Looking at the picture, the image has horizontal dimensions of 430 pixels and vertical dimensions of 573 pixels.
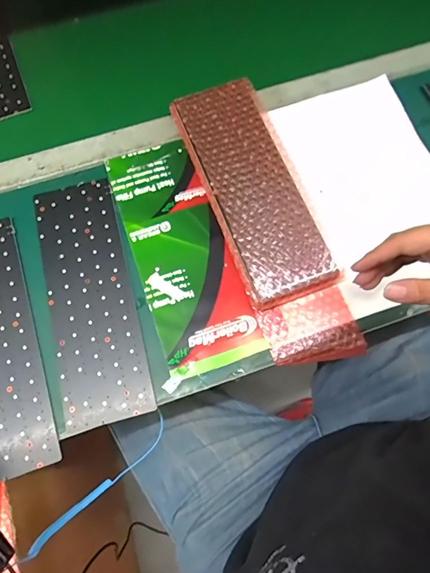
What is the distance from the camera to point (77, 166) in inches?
19.04

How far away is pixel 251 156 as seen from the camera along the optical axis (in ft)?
1.506

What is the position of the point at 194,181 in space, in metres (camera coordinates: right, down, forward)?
(-0.025, -0.129, 0.472)

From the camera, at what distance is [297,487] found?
1.203 ft

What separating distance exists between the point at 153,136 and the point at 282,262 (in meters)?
0.239

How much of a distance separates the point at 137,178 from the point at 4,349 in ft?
0.815

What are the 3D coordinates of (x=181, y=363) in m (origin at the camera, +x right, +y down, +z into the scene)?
(-0.036, 0.082, 0.414)

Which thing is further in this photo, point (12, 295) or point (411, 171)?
point (411, 171)

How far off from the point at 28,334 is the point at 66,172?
206 millimetres

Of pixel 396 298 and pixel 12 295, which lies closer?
pixel 396 298

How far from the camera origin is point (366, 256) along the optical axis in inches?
13.37

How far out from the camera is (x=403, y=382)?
523mm

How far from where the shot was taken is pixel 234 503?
1.595 ft

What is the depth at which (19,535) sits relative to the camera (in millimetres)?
515

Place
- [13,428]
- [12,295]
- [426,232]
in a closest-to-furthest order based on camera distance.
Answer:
[426,232] < [13,428] < [12,295]

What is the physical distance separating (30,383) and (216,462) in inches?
10.46

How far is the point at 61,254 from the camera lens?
44.7cm

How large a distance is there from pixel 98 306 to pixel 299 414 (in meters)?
0.703

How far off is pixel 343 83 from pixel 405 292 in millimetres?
728

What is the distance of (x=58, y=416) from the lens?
0.395 metres

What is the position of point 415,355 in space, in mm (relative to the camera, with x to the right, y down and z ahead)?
(279, 96, 536)

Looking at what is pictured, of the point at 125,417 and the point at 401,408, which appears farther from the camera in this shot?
the point at 401,408

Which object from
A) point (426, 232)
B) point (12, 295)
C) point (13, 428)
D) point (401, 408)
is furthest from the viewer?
point (401, 408)
